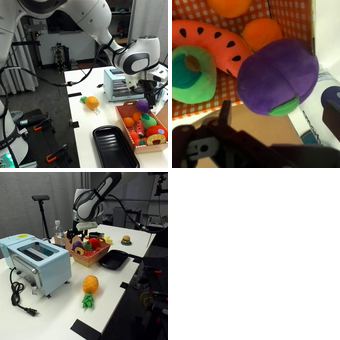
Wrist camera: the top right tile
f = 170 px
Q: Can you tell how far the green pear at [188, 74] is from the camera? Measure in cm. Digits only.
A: 15.3
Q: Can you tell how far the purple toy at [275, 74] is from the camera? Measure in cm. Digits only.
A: 14.5
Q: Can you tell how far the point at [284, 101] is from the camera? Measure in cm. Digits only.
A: 15.0
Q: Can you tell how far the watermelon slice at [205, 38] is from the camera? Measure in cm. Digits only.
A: 20.9
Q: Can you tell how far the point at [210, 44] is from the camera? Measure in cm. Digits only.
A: 20.9
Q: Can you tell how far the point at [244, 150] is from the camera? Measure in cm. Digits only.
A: 8.4
